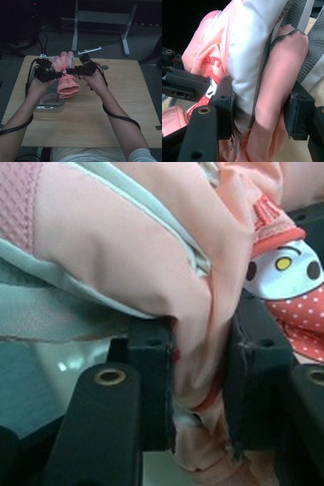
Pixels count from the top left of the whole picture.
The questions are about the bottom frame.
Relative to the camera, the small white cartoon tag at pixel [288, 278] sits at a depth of 8.6 centimeters.
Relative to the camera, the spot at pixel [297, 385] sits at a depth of 6.8 centimeters.
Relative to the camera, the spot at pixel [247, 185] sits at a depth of 8.3 centimeters.
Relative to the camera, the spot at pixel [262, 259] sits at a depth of 8.7 centimeters.
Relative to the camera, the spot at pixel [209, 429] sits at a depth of 10.2 centimeters.
